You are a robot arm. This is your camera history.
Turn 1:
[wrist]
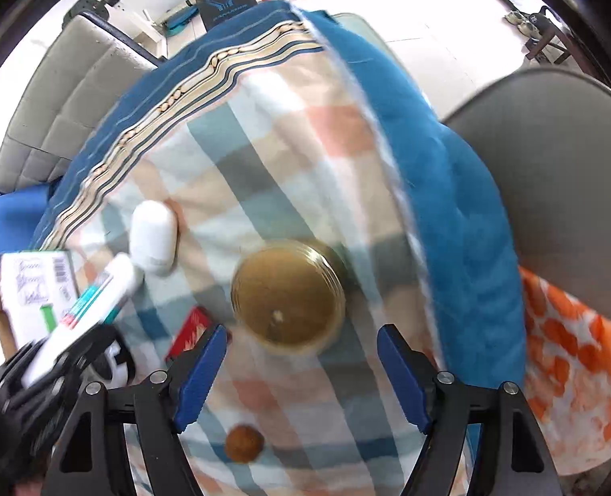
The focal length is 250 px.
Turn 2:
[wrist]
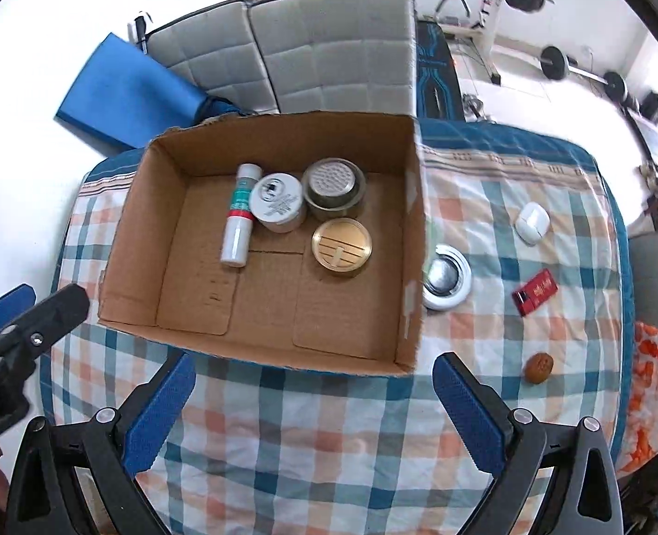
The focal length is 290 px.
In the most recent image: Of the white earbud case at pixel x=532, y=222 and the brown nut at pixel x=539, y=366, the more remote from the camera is the white earbud case.
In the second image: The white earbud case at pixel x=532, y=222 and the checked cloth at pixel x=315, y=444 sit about 39 centimeters from each other.
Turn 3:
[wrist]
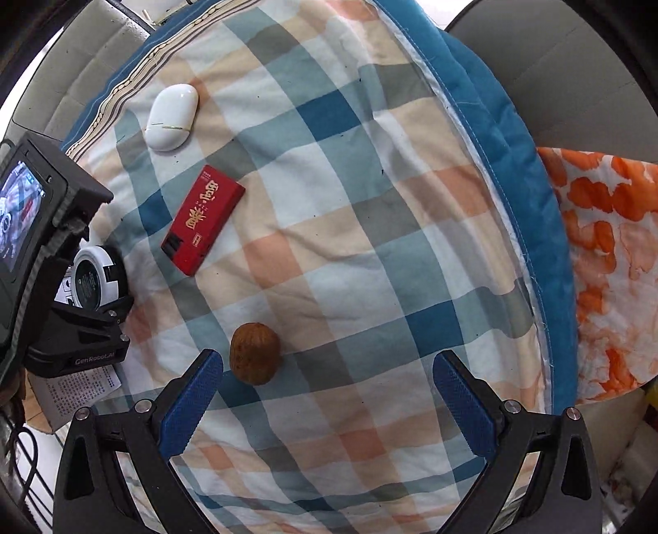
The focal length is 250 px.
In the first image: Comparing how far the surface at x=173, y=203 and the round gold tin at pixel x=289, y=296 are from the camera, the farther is the surface at x=173, y=203.
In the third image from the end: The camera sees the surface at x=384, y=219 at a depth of 12 centimeters.
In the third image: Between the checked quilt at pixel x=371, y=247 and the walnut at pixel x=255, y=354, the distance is 9 centimeters.
